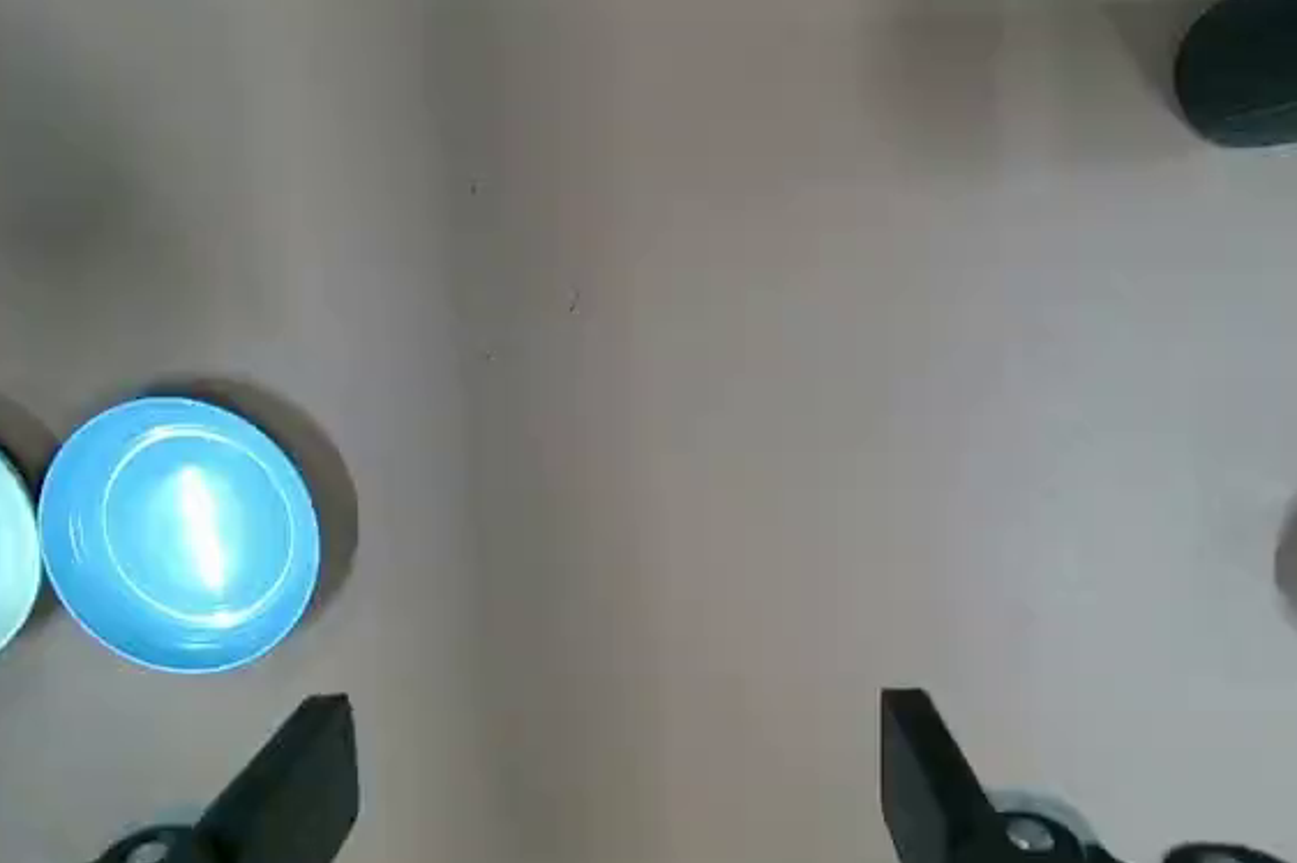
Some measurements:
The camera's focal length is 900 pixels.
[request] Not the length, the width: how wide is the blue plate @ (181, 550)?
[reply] Approx. 200 mm
